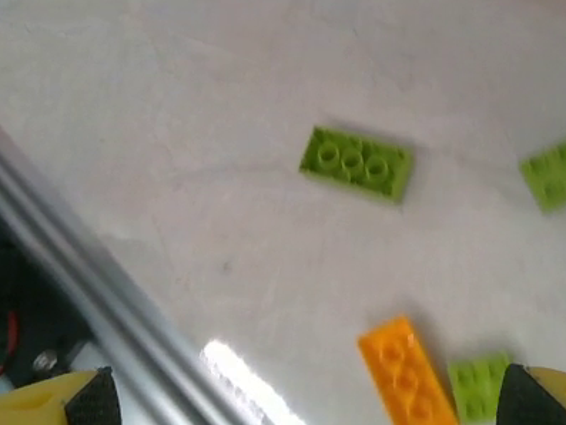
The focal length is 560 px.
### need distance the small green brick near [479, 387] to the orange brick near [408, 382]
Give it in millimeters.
36

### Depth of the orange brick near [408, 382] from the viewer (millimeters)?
300

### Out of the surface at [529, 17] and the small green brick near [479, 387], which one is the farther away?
surface at [529, 17]

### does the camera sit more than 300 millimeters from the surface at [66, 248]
yes

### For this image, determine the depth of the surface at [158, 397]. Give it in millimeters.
375

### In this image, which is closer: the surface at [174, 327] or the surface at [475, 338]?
surface at [475, 338]

